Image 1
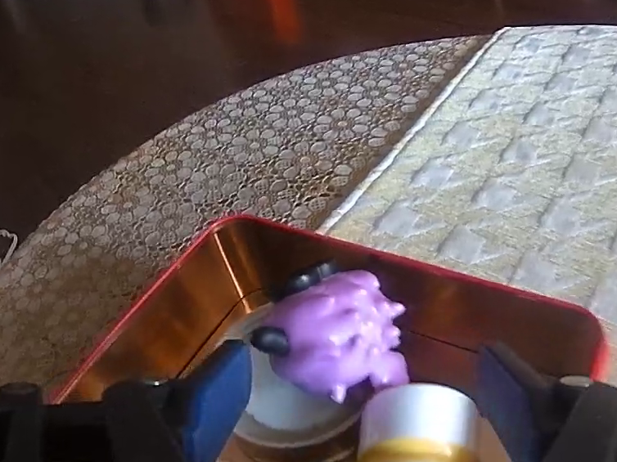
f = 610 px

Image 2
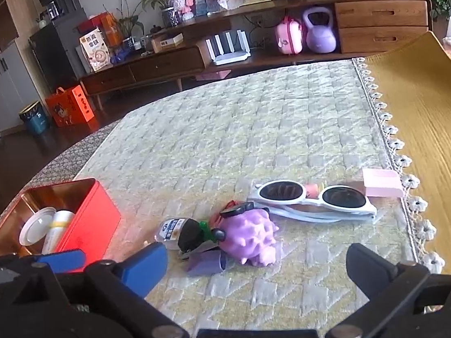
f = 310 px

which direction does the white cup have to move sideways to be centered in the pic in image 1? Left.
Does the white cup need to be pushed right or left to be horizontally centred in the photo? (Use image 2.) Right.
